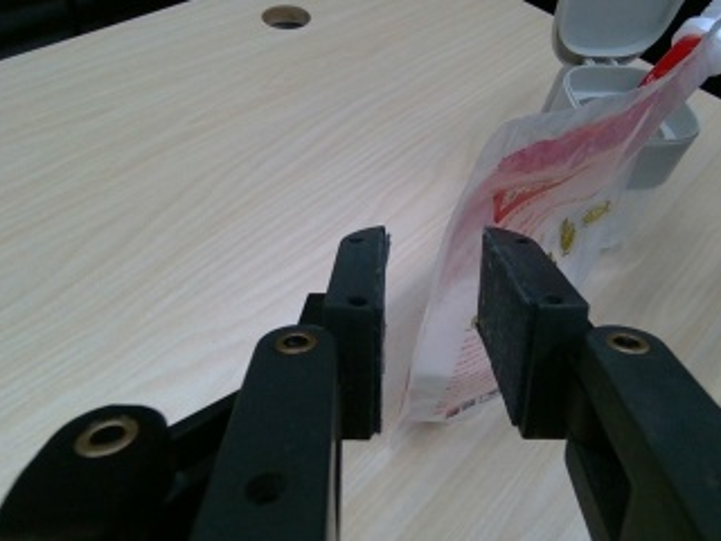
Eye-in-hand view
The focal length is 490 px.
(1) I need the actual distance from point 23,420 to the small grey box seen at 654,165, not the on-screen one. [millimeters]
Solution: about 365 mm
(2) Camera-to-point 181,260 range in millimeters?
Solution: about 324 mm
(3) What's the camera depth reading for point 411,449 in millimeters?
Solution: about 257 mm
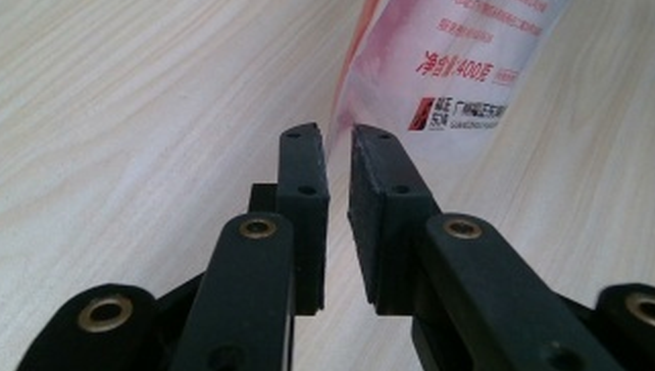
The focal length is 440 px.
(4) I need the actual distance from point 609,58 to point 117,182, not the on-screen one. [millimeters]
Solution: about 301 mm
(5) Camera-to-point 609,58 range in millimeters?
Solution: about 288 mm
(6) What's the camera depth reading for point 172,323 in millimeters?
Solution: about 63 mm
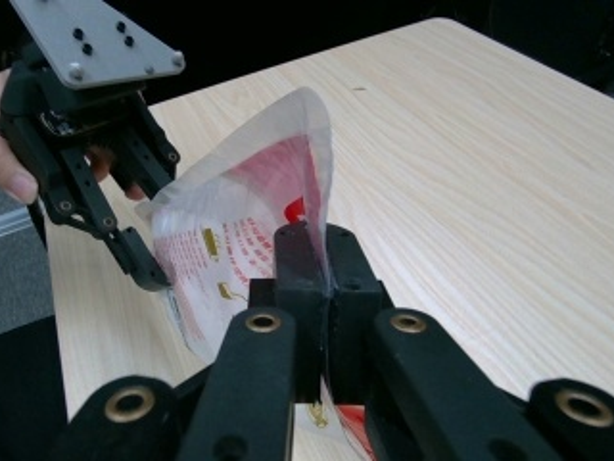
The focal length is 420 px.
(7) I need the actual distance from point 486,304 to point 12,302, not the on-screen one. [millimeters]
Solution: about 1154 mm
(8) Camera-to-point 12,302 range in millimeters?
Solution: about 1026 mm
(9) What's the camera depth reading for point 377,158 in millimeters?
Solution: about 427 mm
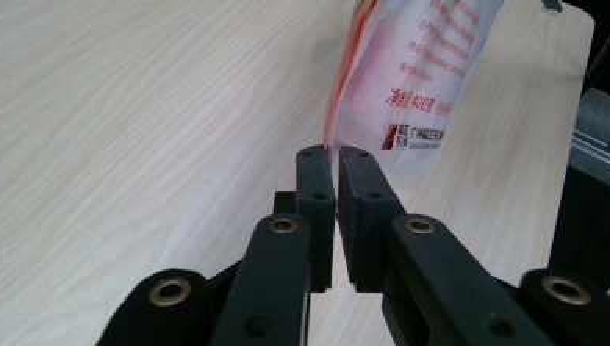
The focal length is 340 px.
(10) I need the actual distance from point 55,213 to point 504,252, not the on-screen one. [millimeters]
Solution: about 311 mm
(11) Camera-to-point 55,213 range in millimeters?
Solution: about 225 mm
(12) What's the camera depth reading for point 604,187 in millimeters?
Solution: about 390 mm
